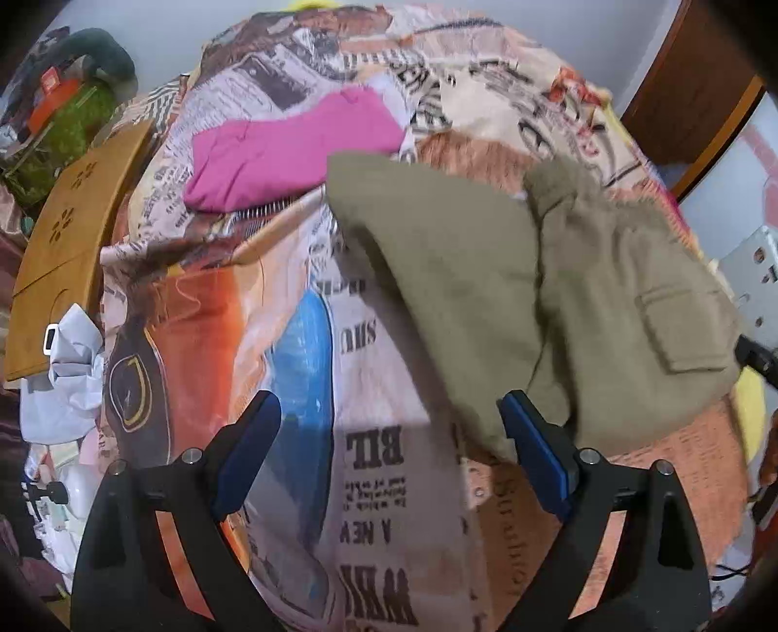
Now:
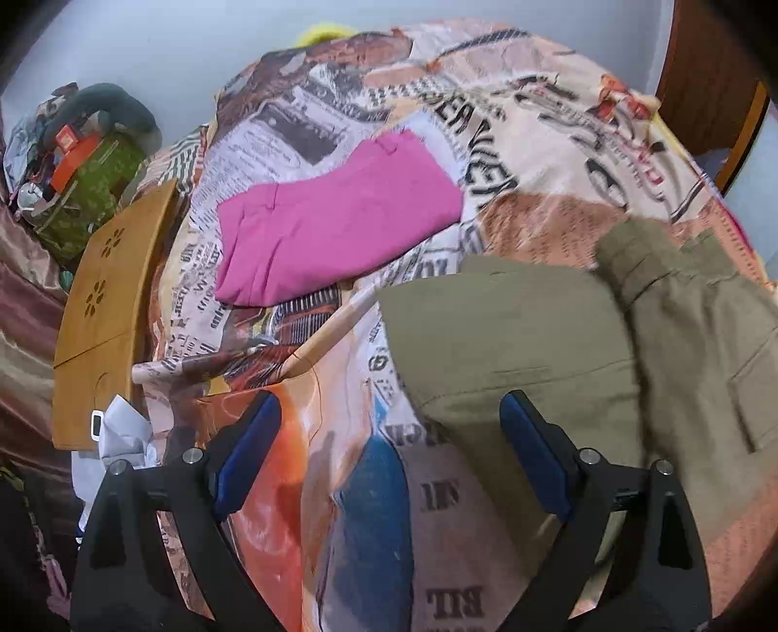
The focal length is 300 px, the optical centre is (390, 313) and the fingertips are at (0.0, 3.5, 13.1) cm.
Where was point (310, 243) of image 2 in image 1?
[272, 165]
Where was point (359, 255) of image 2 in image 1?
[313, 174]
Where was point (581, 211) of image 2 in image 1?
[506, 155]
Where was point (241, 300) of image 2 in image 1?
[205, 205]
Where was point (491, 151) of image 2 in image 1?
[436, 104]
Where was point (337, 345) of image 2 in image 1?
[283, 241]
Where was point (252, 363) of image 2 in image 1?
[208, 251]
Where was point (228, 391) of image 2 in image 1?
[183, 273]
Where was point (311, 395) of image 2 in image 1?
[255, 283]
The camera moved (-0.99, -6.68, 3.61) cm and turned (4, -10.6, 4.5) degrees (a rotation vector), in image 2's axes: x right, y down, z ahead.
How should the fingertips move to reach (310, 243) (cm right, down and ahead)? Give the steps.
In image 1: (272, 165)
Lens distortion: too large to triangulate
Depth: about 26.7 cm
Right of the camera: about -7.4 cm
Down from the camera: about -6.5 cm
From the fingertips = (right, down, depth) - fingertips = (-7.4, -6.5, 26.7) - (0.0, 3.5, 13.1) = (-7.4, -10.0, 13.6) cm
Would the fingertips close on that exact spot? no
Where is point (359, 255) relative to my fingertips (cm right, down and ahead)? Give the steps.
In image 1: (313, 174)
Lens distortion: too large to triangulate
Depth: about 25.1 cm
Right of the camera = (x - centre x) * depth / focal length = (359 - 390) * 25.1 / 300 = -2.6 cm
Down from the camera = (y - centre y) * depth / focal length = (255 - 313) * 25.1 / 300 = -4.9 cm
From the fingertips = (right, down, depth) - fingertips = (-2.6, -4.9, 25.1) - (0.0, 3.5, 13.1) = (-2.6, -8.4, 12.0) cm
Would the fingertips close on that exact spot? no
